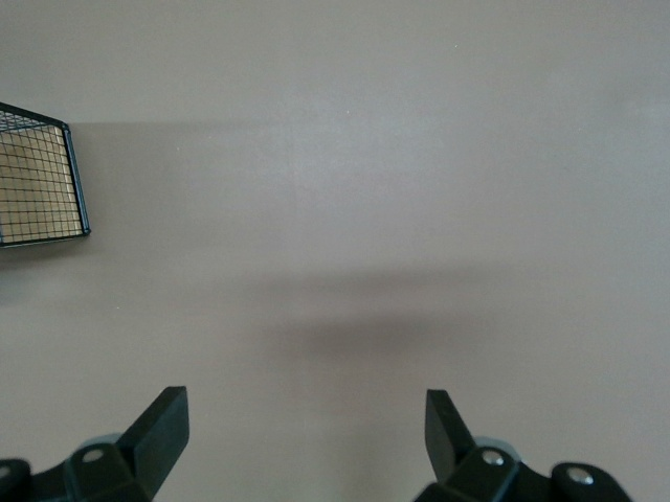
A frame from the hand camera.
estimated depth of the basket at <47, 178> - 21 inches.
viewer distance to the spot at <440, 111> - 21 inches.
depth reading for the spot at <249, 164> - 22 inches.
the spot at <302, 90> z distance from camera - 21 inches.
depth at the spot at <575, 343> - 22 inches.
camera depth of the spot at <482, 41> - 20 inches.
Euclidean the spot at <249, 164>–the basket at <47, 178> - 11 inches.
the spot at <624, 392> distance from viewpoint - 23 inches.
